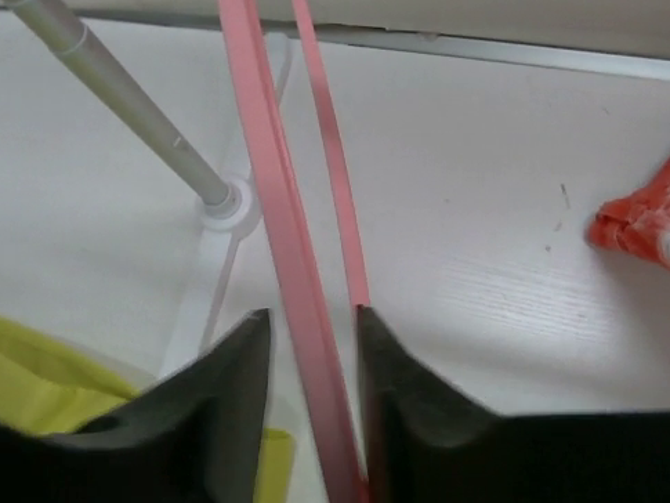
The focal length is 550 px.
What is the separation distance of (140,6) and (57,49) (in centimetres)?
39.8

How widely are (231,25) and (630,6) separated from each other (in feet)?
1.504

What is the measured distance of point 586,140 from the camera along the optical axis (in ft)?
1.541

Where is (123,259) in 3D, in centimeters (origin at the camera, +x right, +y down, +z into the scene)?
(-20.9, 0.8, 53.8)

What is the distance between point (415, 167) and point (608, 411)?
0.828ft

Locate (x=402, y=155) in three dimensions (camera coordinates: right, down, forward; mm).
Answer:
(63, -89, 506)

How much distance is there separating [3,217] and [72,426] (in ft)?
0.869

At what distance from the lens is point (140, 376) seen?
49.1 cm

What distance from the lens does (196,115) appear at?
575mm

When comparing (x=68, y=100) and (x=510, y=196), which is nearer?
(x=510, y=196)

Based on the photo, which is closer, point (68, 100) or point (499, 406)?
point (499, 406)

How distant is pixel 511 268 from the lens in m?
0.449

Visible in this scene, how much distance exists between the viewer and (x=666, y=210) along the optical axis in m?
0.362

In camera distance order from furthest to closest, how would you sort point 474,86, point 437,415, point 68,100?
point 68,100
point 474,86
point 437,415

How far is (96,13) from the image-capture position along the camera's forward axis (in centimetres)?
65.5

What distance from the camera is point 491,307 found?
444 millimetres

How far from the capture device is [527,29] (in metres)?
0.509

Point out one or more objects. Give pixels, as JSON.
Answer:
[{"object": "hanger", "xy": [264, 147]}]
